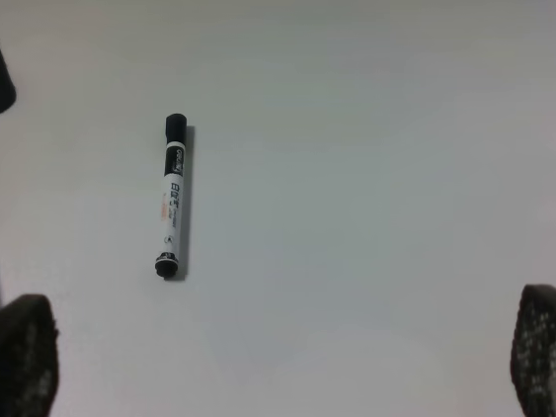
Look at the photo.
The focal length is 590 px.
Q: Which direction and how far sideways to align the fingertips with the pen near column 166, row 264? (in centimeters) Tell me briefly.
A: Close to 6.7 cm left.
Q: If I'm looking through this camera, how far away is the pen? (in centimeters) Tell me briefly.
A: Looks like 39.6 cm.
